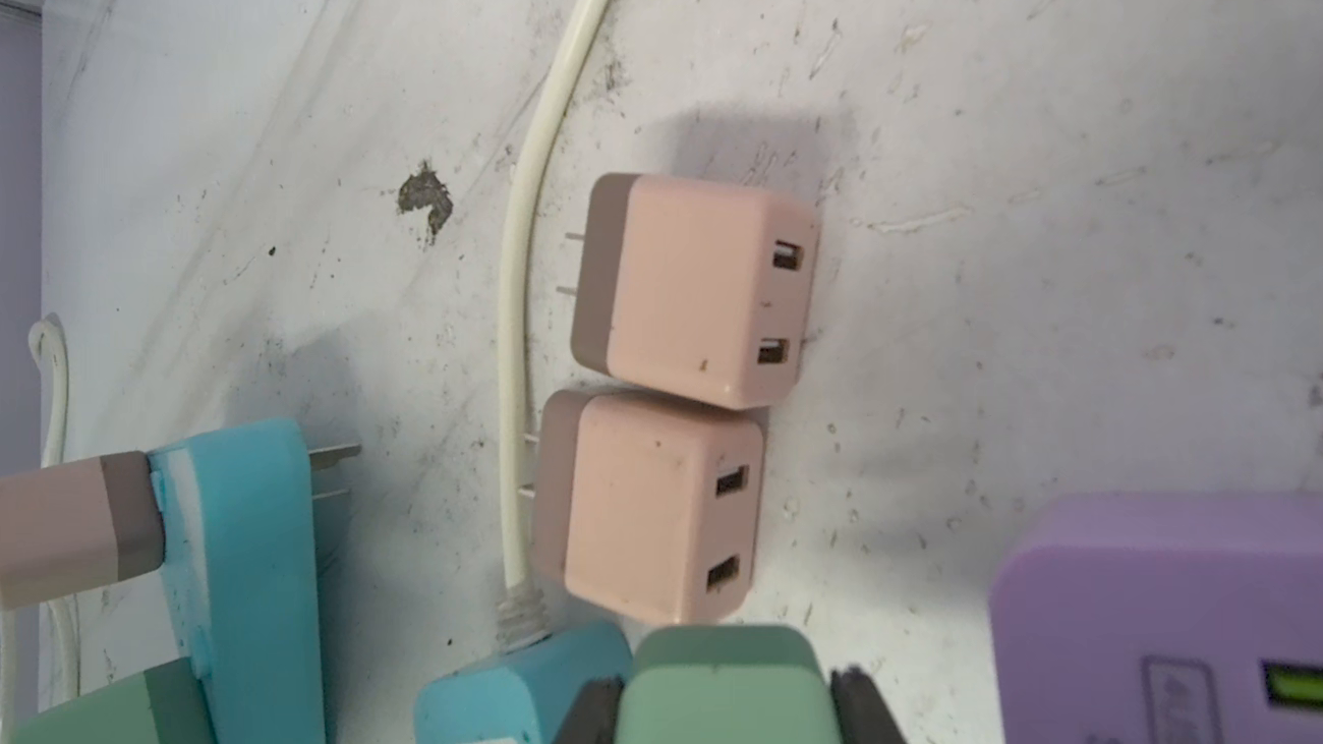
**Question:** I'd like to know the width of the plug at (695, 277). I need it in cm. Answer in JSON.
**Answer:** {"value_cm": 4.9}

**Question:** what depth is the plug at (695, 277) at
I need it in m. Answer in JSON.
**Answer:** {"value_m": 0.133}

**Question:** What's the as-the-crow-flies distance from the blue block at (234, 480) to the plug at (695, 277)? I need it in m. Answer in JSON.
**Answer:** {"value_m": 0.174}

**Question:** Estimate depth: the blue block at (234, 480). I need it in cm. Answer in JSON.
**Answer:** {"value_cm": 21.2}

